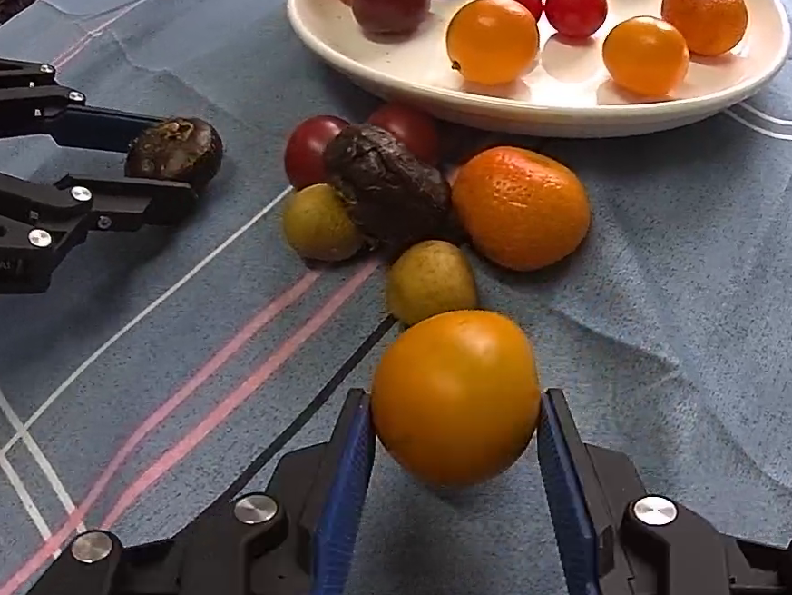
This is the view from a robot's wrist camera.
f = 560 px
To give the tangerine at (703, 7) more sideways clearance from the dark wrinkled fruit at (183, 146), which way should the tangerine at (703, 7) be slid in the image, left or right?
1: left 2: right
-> 2: right
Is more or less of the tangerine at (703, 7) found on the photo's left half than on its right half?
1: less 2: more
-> 1: less
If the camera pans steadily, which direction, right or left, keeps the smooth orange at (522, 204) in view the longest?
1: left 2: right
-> 2: right
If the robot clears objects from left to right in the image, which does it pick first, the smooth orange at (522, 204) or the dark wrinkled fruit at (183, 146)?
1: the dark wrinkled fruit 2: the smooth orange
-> 1: the dark wrinkled fruit
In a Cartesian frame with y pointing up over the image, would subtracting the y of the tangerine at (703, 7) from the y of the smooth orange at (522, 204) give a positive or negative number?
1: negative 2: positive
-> 1: negative
